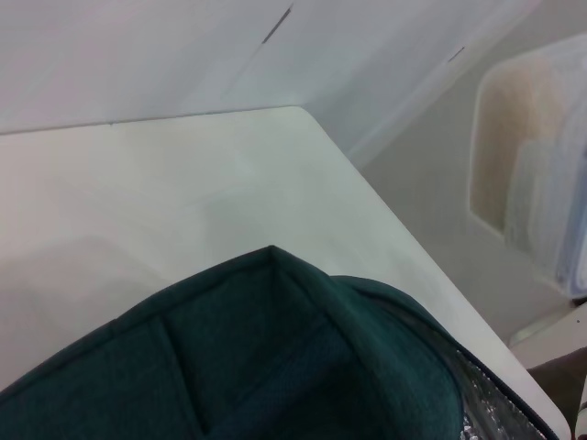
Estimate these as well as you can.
please estimate depth for point column 485, row 233
Answer:
1496 mm.
At what distance from the camera does point column 376, row 28 appear?
Answer:
700 mm.
Quick one: point column 467, row 97 or point column 439, row 320, which is farther out from the camera?
Answer:
Point column 467, row 97.
Report the depth value at point column 509, row 14.
Answer:
1146 mm.
Depth to point column 25, row 34, please.
Answer:
340 mm.
